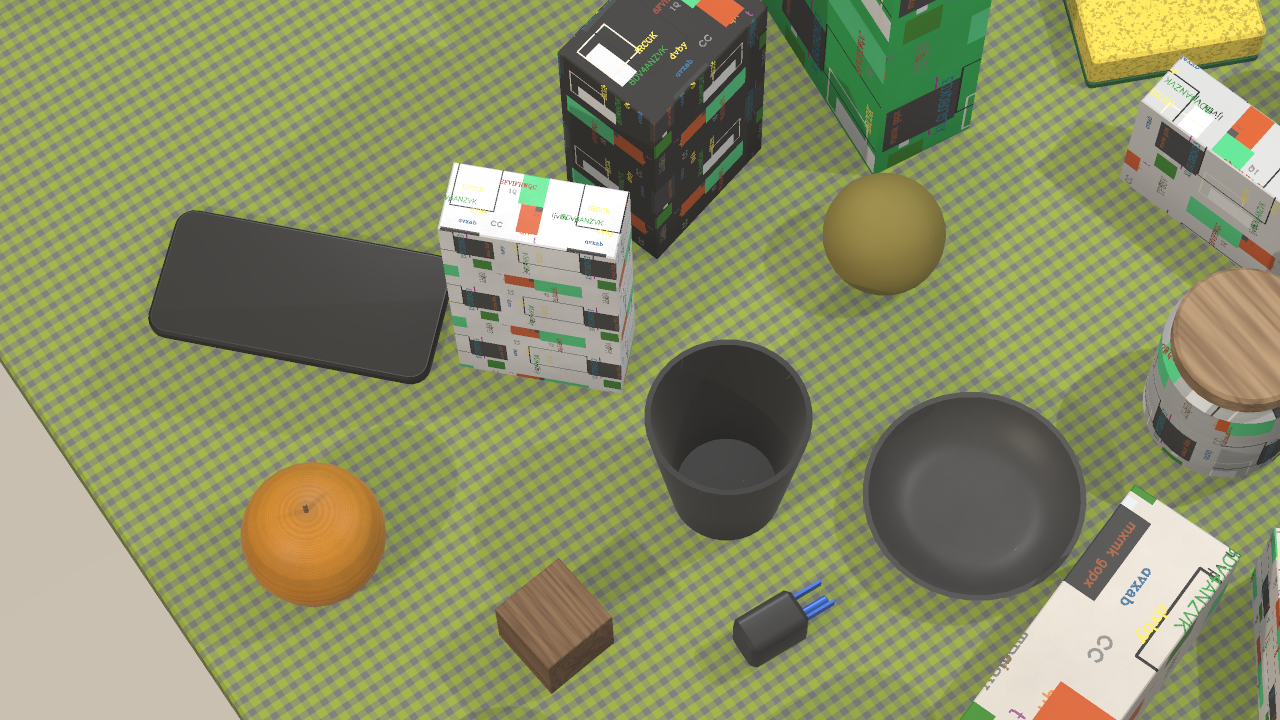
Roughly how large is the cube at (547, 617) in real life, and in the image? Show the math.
Real size ≈ 5.4 cm
Opposite edges: (522, 588), (588, 663)
Size in the image = √((588 - 522)² + (663 - 588)²) = 100 px
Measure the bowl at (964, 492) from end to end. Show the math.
Real size ≈ 11.7 cm
Opposite edges: (868, 460), (1080, 531)
Size in the image = √((1080 - 868)² + (531 - 460)²) = 224 px
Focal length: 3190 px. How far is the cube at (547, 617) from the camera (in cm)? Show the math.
Distance = focal length · real size / size in the image = 3190 · 5.4 / 100 = 172.3 cm
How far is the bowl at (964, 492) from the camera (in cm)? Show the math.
Distance = focal length · real size / size in the image = 3190 · 11.7 / 224 = 166.6 cm
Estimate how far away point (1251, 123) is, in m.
1.686
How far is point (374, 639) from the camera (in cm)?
167.8
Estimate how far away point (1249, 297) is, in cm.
163.7
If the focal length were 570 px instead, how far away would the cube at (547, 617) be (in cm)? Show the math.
Distance = focal length · real size / size in the image = 570 · 5.4 / 100 = 30.8 cm
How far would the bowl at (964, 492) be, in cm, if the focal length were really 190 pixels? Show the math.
Distance = focal length · real size / size in the image = 190 · 11.7 / 224 = 9.9 cm
